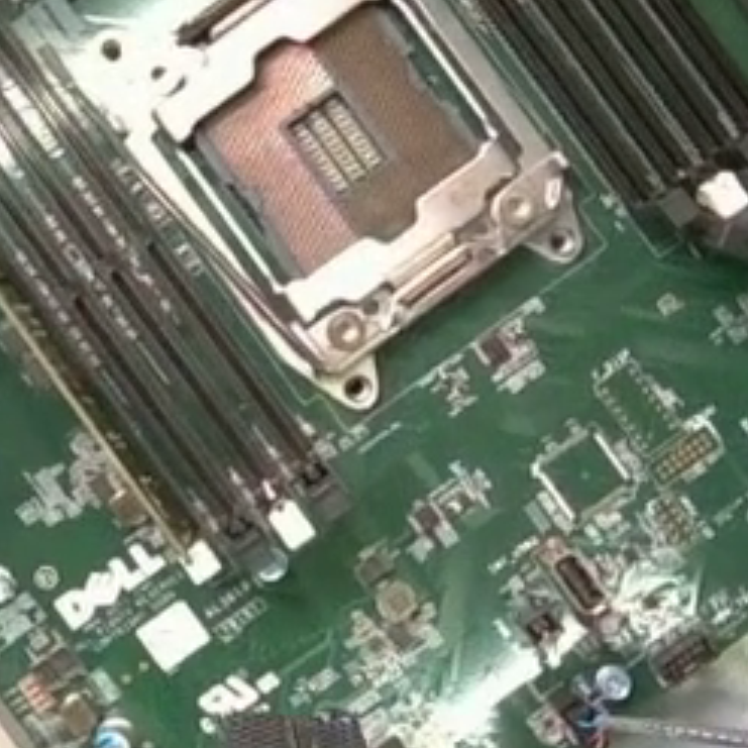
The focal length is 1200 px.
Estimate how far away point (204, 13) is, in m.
0.264
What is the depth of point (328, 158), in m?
0.269
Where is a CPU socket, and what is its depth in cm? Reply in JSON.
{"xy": [349, 162], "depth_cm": 26.9}
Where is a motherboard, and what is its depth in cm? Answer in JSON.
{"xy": [95, 286], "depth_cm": 27.1}
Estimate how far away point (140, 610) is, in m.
0.274
